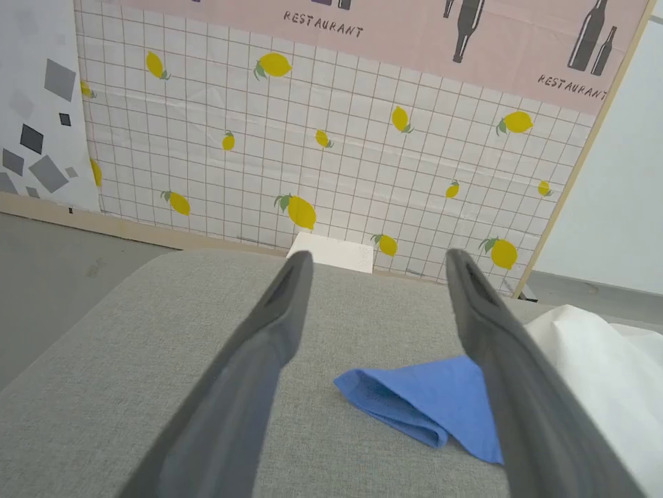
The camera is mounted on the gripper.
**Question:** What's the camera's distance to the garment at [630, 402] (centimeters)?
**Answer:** 24 cm or so.

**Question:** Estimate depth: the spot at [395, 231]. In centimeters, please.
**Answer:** Approximately 95 cm.

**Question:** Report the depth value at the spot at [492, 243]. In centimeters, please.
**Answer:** 93 cm from the camera.

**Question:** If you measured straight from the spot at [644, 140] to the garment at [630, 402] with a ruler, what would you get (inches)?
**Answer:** The distance is about 42 in.

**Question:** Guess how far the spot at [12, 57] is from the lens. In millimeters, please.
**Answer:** It's roughly 841 mm from the lens.

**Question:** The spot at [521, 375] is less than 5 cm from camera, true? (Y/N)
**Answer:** N.

